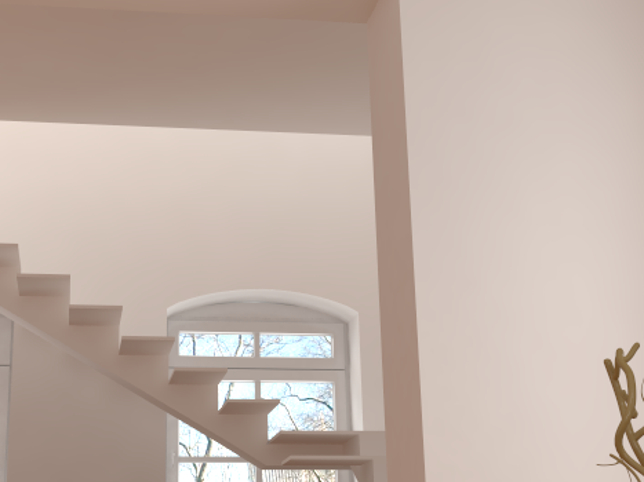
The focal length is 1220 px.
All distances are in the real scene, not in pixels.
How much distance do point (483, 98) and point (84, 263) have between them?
13.8ft

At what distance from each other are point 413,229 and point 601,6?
1.21m

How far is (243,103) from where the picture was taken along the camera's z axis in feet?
22.5

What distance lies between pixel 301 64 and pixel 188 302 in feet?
7.95

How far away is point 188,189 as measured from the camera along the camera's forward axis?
836 centimetres

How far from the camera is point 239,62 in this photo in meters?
6.33

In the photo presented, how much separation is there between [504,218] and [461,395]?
67 cm

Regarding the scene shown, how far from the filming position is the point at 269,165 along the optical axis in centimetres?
852

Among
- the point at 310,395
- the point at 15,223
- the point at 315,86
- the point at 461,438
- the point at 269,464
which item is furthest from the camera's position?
the point at 310,395

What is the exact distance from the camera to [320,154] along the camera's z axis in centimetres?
862

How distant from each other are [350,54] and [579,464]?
280cm

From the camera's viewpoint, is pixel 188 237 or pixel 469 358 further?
pixel 188 237

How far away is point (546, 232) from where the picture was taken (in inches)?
173

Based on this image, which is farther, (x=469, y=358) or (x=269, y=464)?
(x=269, y=464)

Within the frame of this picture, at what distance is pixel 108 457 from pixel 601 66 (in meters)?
4.41

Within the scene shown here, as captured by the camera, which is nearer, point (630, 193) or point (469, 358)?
point (469, 358)

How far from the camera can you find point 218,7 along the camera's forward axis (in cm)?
489

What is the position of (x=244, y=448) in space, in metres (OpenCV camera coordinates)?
(-0.46, 1.23, 7.25)

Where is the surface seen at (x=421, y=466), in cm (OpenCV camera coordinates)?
(33, 75, 411)

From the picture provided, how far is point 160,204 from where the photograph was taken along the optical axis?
8283mm

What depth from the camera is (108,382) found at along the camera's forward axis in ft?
25.8

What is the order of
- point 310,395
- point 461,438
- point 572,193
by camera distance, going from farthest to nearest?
1. point 310,395
2. point 572,193
3. point 461,438

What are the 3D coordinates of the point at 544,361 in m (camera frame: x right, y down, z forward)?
(0.76, 0.41, 4.26)
